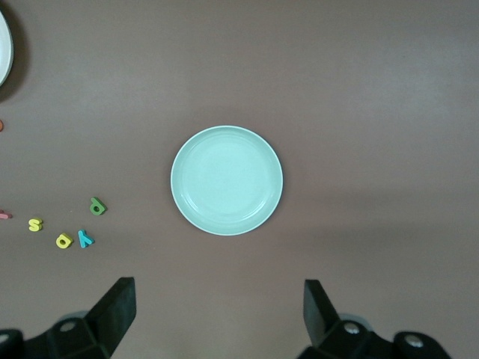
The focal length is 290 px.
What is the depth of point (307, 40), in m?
0.49
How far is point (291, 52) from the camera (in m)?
0.49
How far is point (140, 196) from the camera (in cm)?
54.1
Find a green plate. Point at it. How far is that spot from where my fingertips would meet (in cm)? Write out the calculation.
Where the fingertips would meet: pixel (222, 286), depth ≈ 16.4 cm
Green plate: pixel (226, 181), depth ≈ 53.0 cm
Ahead = object depth − fingertip depth = 53.0 − 16.4 = 36.6 cm
Right of the fingertips ≈ -1.6 cm
Down from the fingertips ≈ -5.8 cm
Distance = √(ahead² + right² + down²) = √(36.6² + (-1.6)² + (-5.8)²) = 37.1 cm
